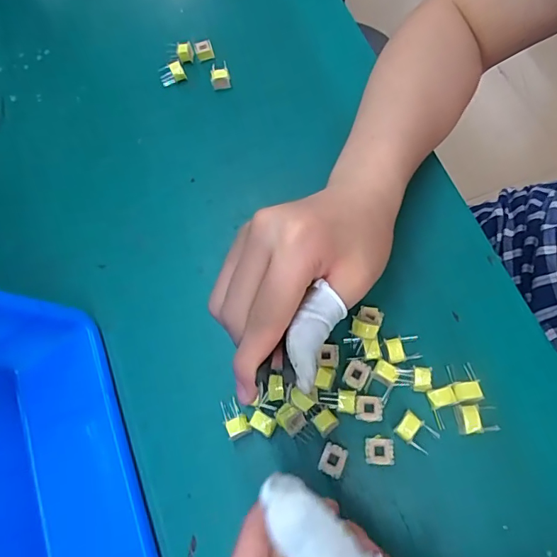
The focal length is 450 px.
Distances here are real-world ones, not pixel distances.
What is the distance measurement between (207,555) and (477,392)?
186 millimetres

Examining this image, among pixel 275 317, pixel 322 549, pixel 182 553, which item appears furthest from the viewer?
pixel 182 553

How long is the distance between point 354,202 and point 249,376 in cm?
10.7

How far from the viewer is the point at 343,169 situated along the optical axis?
27.3cm

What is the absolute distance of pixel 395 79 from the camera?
313mm

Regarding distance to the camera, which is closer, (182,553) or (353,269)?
(353,269)

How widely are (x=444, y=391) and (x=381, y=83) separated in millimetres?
219

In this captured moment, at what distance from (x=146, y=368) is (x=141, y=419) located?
3.3 cm

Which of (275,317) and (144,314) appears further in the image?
(144,314)

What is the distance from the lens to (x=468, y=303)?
0.31 m

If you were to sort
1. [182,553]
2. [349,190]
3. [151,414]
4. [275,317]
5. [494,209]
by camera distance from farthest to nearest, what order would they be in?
[494,209], [151,414], [182,553], [349,190], [275,317]

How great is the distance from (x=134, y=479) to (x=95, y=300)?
0.12 metres

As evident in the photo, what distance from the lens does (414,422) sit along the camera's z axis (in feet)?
0.92

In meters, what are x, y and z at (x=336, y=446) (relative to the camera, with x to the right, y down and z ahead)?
(0.036, 0.100, 0.285)

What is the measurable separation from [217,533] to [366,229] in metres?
0.20

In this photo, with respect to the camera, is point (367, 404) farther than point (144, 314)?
No

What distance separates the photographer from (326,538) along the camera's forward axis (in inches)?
7.42

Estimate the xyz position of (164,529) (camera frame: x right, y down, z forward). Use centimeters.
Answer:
(-6.7, 14.7, 28.9)

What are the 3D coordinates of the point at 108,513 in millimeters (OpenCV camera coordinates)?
(-102, 140, 294)

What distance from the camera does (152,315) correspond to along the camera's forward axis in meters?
0.34

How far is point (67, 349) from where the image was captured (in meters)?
0.32

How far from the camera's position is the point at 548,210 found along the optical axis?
1.391ft

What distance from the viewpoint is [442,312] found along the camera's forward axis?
31.0 centimetres
